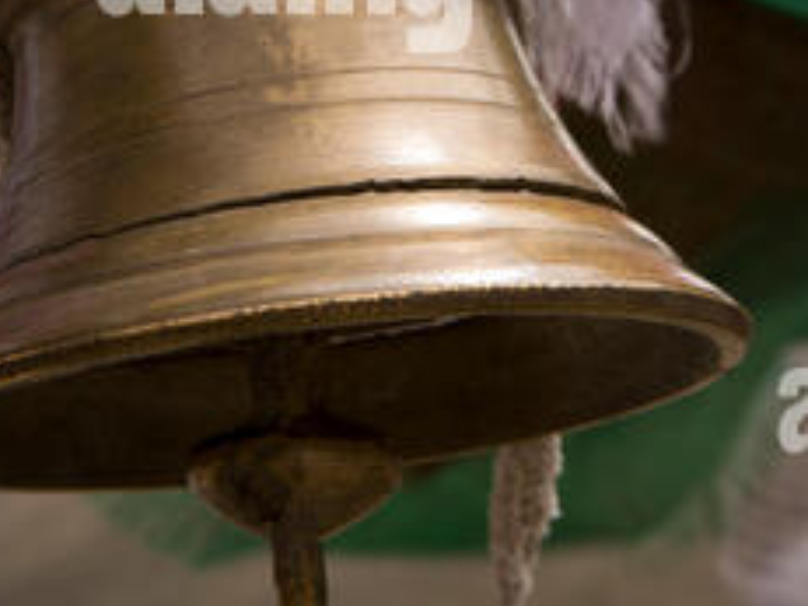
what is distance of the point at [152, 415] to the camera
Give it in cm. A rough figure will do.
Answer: 62 cm.
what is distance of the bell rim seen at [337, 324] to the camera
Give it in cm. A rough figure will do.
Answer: 49 cm.
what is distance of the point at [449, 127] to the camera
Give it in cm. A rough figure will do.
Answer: 53 cm.
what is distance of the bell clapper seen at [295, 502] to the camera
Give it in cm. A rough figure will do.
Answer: 54 cm.
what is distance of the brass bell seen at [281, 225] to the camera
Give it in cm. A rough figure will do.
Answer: 50 cm.
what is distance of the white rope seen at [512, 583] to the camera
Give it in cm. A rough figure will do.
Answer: 64 cm.
